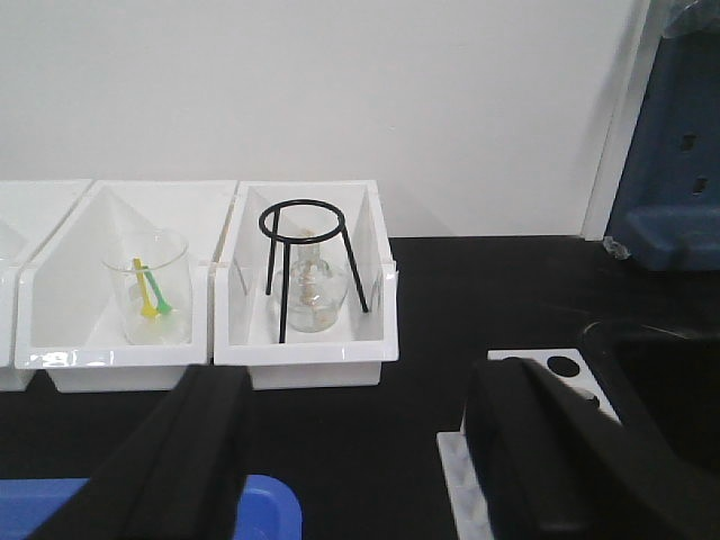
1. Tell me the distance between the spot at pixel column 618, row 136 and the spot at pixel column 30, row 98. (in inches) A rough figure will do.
approx. 27in
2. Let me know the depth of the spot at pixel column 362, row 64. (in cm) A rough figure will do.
approx. 63cm
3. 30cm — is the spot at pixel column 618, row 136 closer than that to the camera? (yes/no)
no
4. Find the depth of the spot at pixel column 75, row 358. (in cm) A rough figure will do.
approx. 46cm
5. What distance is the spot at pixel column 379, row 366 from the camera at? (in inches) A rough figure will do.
approx. 20in
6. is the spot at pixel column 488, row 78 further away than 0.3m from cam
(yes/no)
yes
